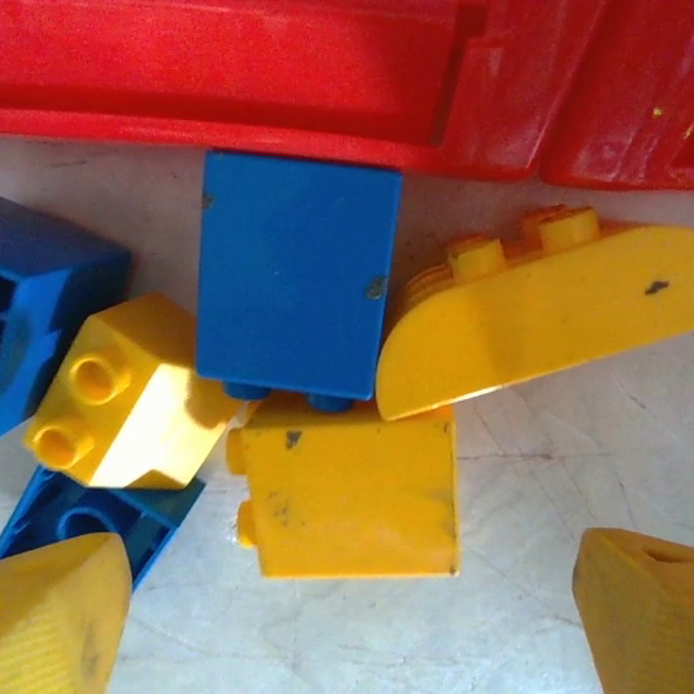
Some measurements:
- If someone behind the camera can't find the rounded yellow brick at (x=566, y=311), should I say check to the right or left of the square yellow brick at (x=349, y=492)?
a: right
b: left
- a
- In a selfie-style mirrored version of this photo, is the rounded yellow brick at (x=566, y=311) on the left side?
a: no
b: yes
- b
